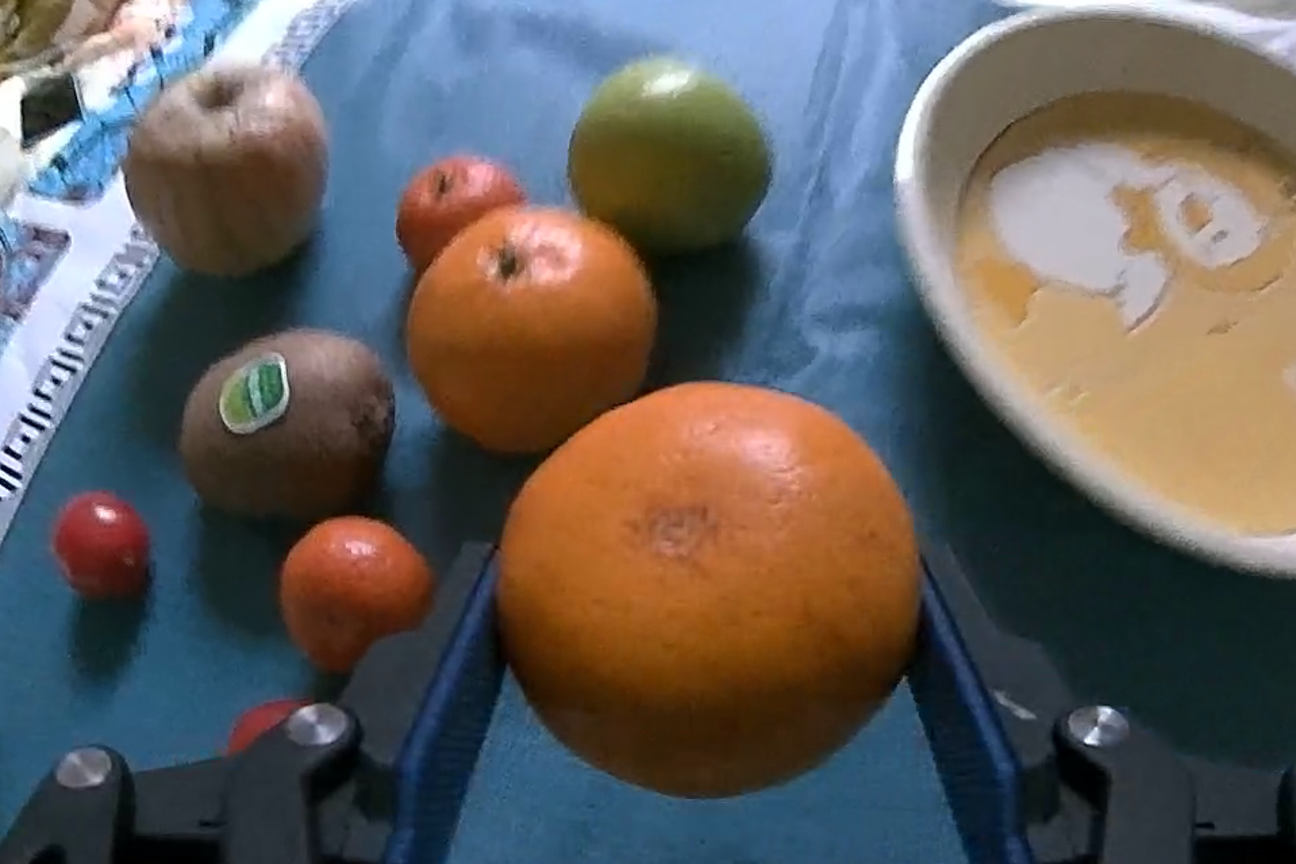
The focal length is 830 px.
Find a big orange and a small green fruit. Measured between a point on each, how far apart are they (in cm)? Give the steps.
Big orange: pixel (708, 586), depth ≈ 9.0 cm
Small green fruit: pixel (670, 158), depth ≈ 20.6 cm
Gap in the image plane ≈ 7.5 cm
Depth gap = 20.6 - 9.0 = 11.6 cm
Straight-line distance = √(gap in the image plane² + depth gap²) = √(7.5² + 11.6²) = 13.8 cm
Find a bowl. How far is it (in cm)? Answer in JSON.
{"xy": [1016, 66], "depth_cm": 24.1}
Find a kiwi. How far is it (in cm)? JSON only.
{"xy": [288, 427], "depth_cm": 17.8}
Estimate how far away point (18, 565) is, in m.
0.196
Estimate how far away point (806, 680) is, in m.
0.089
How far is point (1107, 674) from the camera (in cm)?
16.3
